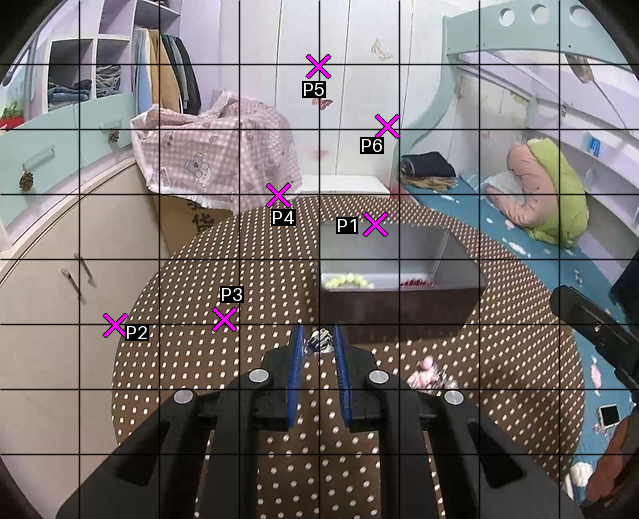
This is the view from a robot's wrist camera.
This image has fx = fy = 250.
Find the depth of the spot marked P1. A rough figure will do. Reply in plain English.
That's 24 cm.
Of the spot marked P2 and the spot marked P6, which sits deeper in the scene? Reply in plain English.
The spot marked P6 is further away.
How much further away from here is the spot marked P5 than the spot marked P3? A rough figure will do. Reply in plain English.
The spot marked P5 is 88 cm farther back.
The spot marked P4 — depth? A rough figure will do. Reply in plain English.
Estimated at 120 cm.
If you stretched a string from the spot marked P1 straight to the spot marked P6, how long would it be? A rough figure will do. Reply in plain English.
Around 147 cm.
